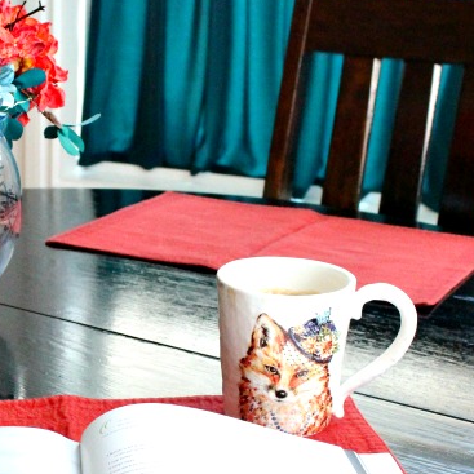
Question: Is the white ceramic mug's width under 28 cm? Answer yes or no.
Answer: Yes.

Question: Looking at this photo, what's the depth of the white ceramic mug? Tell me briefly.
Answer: It's about 116.7 cm away.

